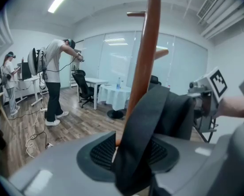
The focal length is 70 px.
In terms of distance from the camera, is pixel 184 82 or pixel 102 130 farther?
pixel 184 82

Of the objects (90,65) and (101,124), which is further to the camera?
(90,65)

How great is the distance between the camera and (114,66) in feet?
6.57

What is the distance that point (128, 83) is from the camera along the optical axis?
77.76 inches

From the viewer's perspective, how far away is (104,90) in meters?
1.26

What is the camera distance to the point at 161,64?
59.85 inches

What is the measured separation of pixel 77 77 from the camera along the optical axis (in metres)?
1.45

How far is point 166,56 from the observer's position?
1.40m

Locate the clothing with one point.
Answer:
(140, 133)

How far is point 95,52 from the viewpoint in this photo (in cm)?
212.8

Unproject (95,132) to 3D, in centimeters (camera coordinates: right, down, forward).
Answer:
(-49.3, 63.5, 113.2)

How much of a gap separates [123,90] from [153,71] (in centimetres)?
105.8

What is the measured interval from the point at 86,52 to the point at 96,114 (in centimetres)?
247.1

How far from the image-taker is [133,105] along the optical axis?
0.13m

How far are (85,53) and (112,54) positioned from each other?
1.36m

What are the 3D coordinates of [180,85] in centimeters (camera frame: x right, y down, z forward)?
(160.6, -34.6, 144.6)

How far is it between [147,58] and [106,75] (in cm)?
224.6
